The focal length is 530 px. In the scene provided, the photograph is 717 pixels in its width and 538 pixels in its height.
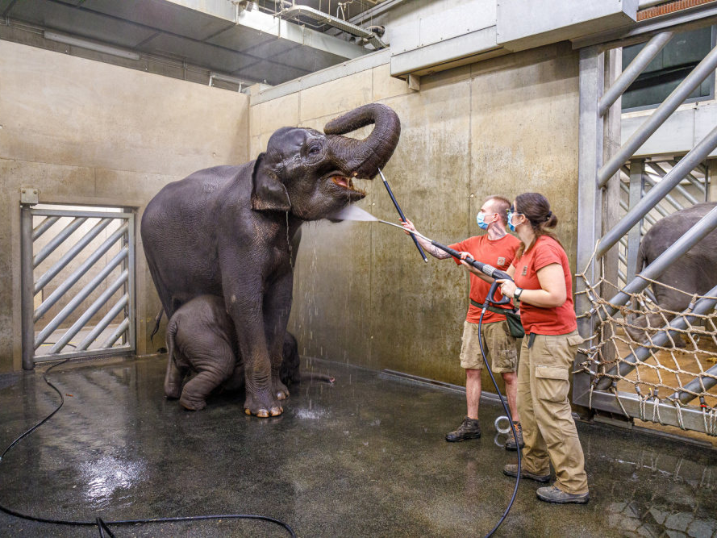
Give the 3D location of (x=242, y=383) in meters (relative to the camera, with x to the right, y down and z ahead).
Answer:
(-1.04, 1.03, 4.72)

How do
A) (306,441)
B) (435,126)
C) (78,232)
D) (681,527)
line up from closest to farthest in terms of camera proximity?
(681,527) → (306,441) → (435,126) → (78,232)

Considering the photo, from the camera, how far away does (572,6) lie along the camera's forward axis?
12.2ft

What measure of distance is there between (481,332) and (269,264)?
176 centimetres

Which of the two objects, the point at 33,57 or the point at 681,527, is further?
the point at 33,57

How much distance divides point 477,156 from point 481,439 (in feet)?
8.13

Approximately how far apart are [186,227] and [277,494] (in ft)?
9.11

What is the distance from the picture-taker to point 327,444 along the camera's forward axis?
11.6 ft

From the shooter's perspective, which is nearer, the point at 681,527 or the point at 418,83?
the point at 681,527

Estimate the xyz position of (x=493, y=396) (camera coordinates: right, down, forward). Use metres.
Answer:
(1.18, 1.11, 4.63)

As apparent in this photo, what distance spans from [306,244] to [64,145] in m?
2.88

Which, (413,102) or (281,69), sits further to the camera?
(281,69)

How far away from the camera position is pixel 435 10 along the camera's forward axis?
8648mm

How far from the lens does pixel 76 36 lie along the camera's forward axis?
8906mm

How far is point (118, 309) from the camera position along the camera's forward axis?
6307 mm

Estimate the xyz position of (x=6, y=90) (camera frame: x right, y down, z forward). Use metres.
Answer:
(-3.60, -1.83, 5.37)

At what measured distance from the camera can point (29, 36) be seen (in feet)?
28.1

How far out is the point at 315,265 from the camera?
6.37 meters

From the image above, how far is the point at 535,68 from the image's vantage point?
439 centimetres

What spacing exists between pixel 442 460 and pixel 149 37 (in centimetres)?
865

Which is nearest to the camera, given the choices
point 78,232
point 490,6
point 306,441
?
point 306,441

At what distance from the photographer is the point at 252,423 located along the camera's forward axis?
3.99 metres

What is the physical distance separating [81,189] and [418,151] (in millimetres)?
3764
